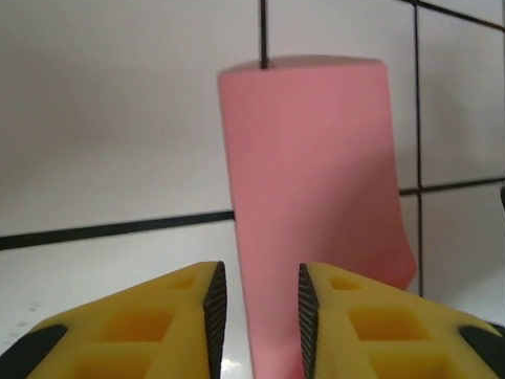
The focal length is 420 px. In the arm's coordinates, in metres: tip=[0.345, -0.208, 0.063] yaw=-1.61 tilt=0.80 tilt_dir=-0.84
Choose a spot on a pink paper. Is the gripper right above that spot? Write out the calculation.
Pink paper: at (308, 137)
Going straight down, the gripper lands at: (166, 241)
Offset right in the picture ≈ 0.063 m
Offset up in the picture ≈ 0.036 m
Picture right, in the arm's axes = (cos(yaw), sin(yaw)) = (cos(-1.61), sin(-1.61)) = (-0.039, -0.999)
Picture up, in the arm's axes = (-sin(yaw), cos(yaw)) = (0.999, -0.039)
Move = offset right × picture right + offset up × picture up = 0.063 × (-0.039, -0.999) + 0.036 × (0.999, -0.039) = (0.034, -0.064) m
Goal = tip + move = (0.345, -0.208) + (0.034, -0.064) = (0.379, -0.272) m
Length of the move = √(0.034² + (-0.064)²) = 0.072 m
Lined up (within 0.02 m)? 0.072 ≥ 0.02, so no
